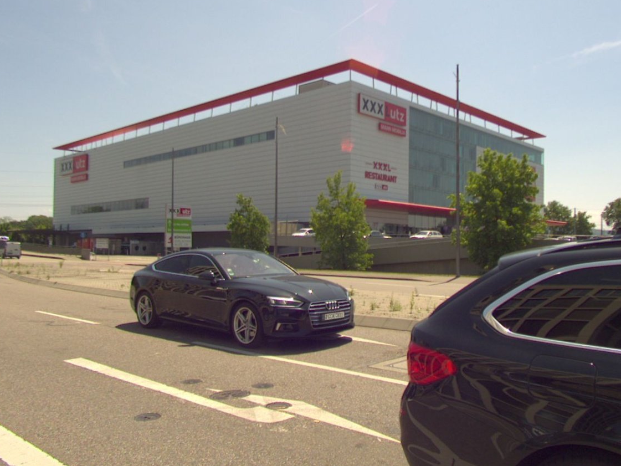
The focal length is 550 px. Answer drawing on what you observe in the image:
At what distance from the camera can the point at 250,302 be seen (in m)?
7.74

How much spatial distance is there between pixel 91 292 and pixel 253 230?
1316 inches

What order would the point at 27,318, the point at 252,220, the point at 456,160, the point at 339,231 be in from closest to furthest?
the point at 27,318, the point at 456,160, the point at 339,231, the point at 252,220

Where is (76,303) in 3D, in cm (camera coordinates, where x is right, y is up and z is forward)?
(-612, -179, 1460)

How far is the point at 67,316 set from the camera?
1166 centimetres

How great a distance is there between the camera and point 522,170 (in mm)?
33385

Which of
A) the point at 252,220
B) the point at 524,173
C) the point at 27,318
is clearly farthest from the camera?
the point at 252,220

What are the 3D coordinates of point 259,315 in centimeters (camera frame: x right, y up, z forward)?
(-70, -110, 763)

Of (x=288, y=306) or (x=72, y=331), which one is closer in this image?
(x=288, y=306)

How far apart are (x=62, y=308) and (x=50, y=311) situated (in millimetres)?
794

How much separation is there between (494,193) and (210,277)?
88.2 ft

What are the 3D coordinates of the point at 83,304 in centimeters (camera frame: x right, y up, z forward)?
(-581, -179, 1432)

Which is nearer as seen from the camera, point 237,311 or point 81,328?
point 237,311

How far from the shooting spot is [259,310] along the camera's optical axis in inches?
301

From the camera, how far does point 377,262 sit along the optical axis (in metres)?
44.1

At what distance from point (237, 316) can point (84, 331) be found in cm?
337

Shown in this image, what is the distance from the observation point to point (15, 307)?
44.5 feet

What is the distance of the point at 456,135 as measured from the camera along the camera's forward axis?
30.5 metres

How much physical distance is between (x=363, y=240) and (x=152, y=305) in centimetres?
3455

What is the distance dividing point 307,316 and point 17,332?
5.25 metres

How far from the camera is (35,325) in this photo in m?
10.3

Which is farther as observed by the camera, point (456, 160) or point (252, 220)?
point (252, 220)

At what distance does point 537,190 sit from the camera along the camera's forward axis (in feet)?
107
